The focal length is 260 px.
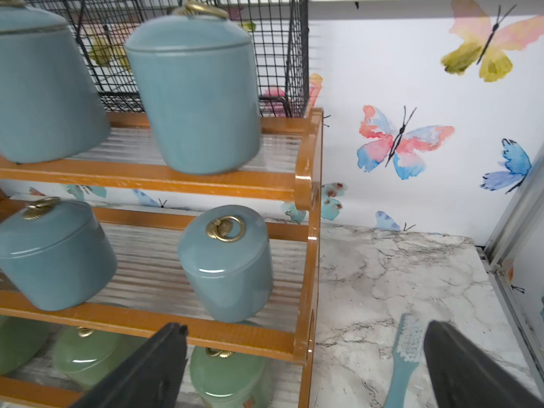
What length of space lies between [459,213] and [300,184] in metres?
0.439

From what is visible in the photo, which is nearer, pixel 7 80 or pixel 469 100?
pixel 7 80

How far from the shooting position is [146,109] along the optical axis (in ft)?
0.568

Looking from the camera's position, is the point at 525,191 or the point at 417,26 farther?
the point at 525,191

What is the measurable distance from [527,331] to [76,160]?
612mm

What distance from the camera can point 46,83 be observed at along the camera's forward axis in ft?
0.649

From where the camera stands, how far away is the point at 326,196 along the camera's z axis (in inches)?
19.80

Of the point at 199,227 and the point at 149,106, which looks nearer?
the point at 149,106

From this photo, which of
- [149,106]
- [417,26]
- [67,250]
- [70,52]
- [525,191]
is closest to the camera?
[149,106]

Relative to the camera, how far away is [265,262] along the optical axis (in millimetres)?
221

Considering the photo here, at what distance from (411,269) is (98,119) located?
0.482 metres

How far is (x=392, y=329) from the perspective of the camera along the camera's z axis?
37.1 cm

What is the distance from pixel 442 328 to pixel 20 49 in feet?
0.913

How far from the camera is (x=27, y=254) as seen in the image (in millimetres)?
231

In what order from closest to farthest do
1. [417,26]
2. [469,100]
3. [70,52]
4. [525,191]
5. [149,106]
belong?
1. [149,106]
2. [70,52]
3. [417,26]
4. [469,100]
5. [525,191]

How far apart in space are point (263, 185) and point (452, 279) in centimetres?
41.7

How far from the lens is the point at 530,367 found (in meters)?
0.317

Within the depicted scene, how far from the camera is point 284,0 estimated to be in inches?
11.87

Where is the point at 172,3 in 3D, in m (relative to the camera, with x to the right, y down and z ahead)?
(-0.130, -0.248, 0.346)

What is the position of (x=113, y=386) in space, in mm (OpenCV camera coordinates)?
(-40, 43, 72)

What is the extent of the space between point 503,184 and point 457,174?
0.254 feet

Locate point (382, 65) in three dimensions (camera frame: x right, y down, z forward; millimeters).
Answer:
(161, -187, 348)

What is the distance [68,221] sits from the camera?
250 millimetres
